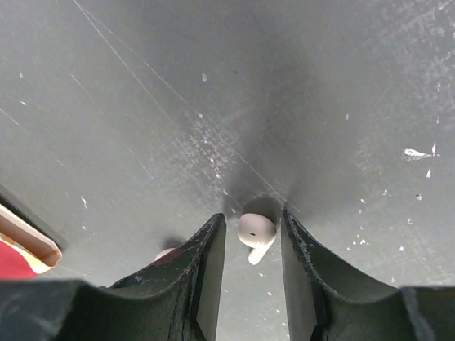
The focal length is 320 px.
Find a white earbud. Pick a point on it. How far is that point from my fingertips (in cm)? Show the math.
Where the fingertips would meet: pixel (253, 219), depth ≈ 14.9 cm
White earbud: pixel (256, 230), depth ≈ 14.3 cm
Forward = object depth − fingertip depth = 14.3 − 14.9 = -0.6 cm
Right of the fingertips ≈ 0.2 cm
Down from the fingertips ≈ 0.4 cm
Straight-line distance = √(forward² + right² + down²) = √((-0.6)² + 0.2² + 0.4²) = 0.7 cm
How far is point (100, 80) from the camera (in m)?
0.130
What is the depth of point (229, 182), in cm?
14.5
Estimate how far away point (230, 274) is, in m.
0.176
